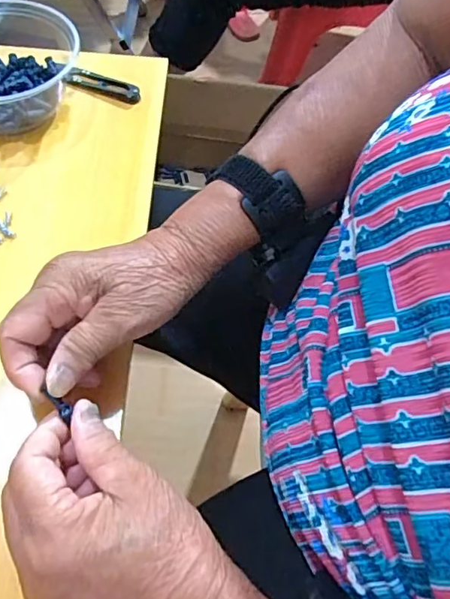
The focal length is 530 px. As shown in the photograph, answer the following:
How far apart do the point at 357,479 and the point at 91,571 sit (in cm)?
12.4

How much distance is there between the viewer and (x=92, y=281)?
11.38 inches

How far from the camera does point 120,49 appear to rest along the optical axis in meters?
1.192

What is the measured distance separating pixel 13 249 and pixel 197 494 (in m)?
0.537

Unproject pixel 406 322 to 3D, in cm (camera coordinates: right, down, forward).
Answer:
(7.2, 0.8, 22.4)

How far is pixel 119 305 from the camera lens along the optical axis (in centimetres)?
29.2

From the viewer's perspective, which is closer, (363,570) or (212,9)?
(363,570)

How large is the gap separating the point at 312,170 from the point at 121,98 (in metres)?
0.232

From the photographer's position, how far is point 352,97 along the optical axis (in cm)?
31.4

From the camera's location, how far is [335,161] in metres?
0.325

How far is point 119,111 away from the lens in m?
0.467

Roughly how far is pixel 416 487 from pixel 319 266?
0.489ft

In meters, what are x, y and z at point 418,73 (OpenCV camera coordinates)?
(0.113, -0.135, 0.311)

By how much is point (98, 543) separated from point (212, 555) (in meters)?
0.053

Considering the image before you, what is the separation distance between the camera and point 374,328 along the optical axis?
23.3cm

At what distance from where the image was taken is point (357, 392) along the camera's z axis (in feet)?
0.835

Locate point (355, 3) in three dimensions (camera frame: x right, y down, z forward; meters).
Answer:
(0.255, -0.584, 1.003)

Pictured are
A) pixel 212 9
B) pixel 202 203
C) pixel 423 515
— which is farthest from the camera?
pixel 212 9

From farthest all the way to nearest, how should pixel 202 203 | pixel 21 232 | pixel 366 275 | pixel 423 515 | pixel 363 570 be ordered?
pixel 21 232 → pixel 202 203 → pixel 363 570 → pixel 366 275 → pixel 423 515

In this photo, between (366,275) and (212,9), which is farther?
(212,9)

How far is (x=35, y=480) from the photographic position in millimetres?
258

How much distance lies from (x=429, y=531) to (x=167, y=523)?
0.113 meters

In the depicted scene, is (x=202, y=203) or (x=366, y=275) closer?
(x=366, y=275)
